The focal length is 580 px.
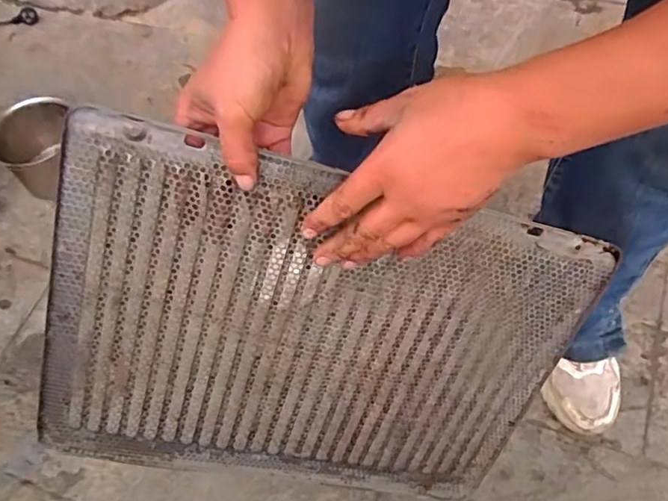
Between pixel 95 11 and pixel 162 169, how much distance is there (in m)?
1.10

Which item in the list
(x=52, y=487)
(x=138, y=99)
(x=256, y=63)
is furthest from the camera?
(x=138, y=99)

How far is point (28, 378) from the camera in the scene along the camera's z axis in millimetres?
829

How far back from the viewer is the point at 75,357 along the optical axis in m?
0.43

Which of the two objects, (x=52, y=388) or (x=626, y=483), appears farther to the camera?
(x=626, y=483)

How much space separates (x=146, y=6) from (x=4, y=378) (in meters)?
0.85

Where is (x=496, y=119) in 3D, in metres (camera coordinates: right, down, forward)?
(0.086, -0.068, 0.314)

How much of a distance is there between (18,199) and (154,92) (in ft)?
1.08

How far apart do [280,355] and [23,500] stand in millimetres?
567

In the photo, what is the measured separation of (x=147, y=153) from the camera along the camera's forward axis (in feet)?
1.21

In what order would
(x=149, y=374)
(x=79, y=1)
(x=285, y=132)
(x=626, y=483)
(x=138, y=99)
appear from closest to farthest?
1. (x=285, y=132)
2. (x=149, y=374)
3. (x=626, y=483)
4. (x=138, y=99)
5. (x=79, y=1)

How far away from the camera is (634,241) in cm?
55.2

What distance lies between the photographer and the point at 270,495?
2.429 feet

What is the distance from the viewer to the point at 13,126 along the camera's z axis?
3.428ft

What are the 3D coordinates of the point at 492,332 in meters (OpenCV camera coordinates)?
(0.128, 0.068, 0.465)

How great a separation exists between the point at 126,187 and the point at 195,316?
4.20 inches

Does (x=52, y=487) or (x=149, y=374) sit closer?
(x=149, y=374)

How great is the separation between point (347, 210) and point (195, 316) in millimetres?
150

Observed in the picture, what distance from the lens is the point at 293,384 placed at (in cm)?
46.8

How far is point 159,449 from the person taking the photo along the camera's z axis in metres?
0.48

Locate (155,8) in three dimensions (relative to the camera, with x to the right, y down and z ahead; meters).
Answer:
(-0.387, -0.521, 1.289)

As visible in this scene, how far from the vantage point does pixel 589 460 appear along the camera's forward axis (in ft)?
2.37

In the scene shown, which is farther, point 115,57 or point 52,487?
point 115,57
